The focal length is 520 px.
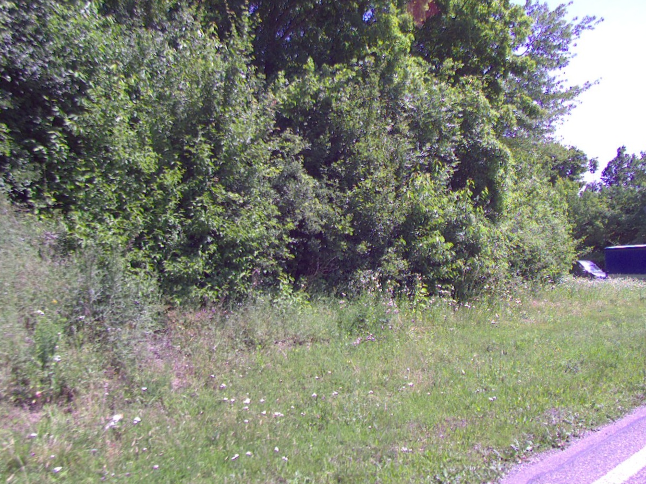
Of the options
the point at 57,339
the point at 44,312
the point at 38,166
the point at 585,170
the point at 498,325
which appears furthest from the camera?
the point at 585,170

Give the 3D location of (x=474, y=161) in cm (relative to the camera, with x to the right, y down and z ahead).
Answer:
(380, -196, 1334)

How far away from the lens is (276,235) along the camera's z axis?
26.4 feet

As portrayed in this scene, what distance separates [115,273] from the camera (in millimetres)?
5565

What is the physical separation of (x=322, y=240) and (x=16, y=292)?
216 inches

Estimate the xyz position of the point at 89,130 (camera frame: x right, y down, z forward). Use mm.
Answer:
(-3335, -1536, 7274)

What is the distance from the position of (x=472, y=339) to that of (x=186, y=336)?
4.87 meters

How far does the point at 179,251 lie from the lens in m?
6.74

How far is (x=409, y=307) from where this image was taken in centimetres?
960

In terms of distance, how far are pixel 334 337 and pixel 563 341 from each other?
169 inches

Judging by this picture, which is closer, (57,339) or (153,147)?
(57,339)

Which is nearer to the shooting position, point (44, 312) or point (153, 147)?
point (44, 312)

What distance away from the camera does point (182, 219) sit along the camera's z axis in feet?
23.4

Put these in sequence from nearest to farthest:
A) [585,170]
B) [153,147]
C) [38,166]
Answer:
1. [38,166]
2. [153,147]
3. [585,170]

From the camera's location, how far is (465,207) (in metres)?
11.7

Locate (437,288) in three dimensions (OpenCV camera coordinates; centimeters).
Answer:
(238, 93, 1093)

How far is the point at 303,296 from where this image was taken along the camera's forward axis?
28.4 feet

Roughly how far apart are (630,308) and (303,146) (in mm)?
10477

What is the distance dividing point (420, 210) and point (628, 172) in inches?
2912

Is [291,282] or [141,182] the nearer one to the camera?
[141,182]

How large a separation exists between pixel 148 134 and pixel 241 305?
2681mm

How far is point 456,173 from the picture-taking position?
1431 cm

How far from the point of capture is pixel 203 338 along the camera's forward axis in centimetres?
660
